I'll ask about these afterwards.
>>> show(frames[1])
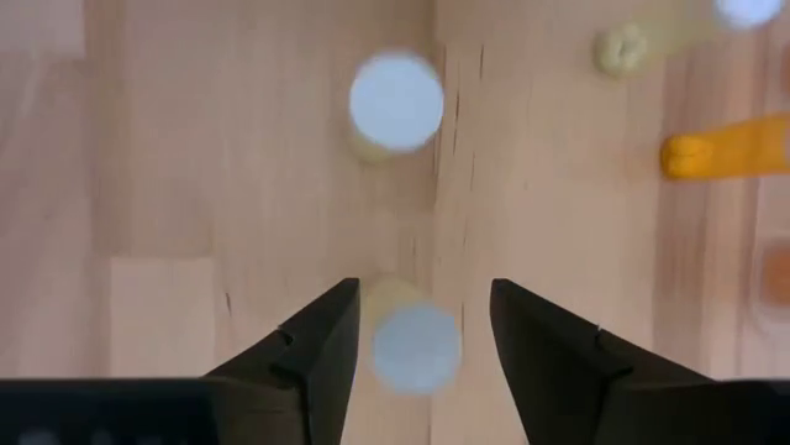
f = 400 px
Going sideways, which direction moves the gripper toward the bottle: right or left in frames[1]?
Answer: Right.
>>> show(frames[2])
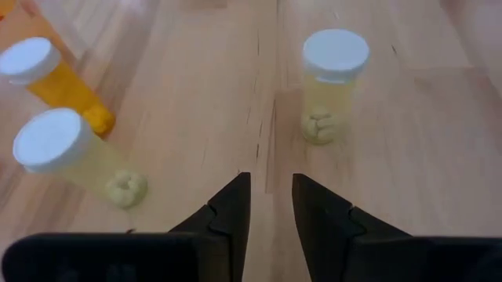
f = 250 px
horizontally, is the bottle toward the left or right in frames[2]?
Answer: Right.
